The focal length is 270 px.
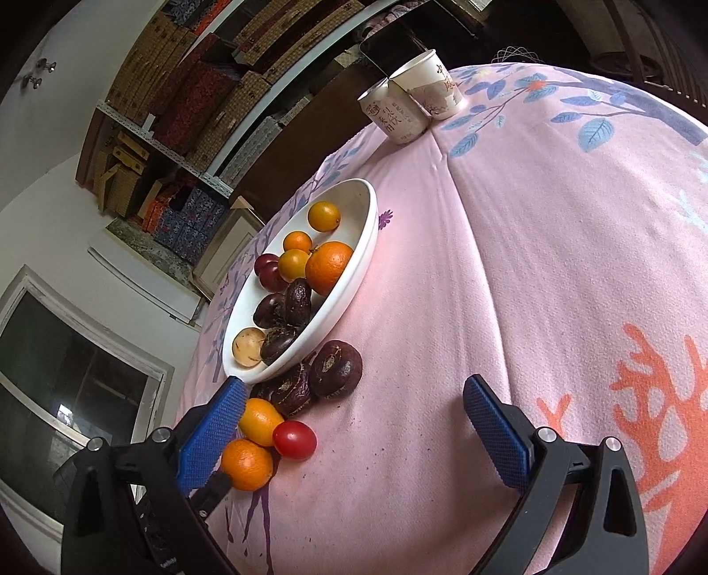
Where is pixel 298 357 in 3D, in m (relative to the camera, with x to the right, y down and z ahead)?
(-0.042, 0.041, 0.194)

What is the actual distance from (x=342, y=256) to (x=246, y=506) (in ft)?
0.788

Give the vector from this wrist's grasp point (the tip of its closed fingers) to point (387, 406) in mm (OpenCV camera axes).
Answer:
(17, 24, 19)

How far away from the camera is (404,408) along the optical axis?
0.139 m

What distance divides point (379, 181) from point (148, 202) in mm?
1629

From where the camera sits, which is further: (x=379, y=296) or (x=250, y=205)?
(x=250, y=205)

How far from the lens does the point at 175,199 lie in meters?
1.293

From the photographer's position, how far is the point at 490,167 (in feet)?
0.570

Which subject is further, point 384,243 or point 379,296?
point 384,243

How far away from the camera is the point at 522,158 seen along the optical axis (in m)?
0.150

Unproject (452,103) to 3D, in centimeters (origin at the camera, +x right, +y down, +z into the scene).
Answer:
(11.8, -24.2, 25.2)

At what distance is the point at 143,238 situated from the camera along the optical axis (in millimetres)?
1285

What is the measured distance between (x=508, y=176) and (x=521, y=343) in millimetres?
121

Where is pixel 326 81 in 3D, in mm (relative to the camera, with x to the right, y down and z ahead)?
(-128, -965, 901)

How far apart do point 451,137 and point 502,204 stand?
143 millimetres

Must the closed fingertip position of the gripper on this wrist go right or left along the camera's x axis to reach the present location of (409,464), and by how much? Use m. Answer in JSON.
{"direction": "right", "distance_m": 0.025}

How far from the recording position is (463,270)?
0.509 feet

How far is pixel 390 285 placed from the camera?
20.2 centimetres

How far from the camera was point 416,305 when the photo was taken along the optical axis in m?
0.173

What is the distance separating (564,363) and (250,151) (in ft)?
4.397

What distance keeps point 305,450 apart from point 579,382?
161mm

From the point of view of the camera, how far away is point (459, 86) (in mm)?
284

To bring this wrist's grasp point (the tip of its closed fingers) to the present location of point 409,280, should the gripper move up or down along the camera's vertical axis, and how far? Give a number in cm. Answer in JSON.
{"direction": "up", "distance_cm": 5.1}

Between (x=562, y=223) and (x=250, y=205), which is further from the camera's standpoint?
(x=250, y=205)

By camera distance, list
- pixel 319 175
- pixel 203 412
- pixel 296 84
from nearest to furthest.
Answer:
pixel 203 412, pixel 319 175, pixel 296 84

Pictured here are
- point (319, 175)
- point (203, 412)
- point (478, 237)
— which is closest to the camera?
point (203, 412)

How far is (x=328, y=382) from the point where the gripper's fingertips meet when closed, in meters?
0.045
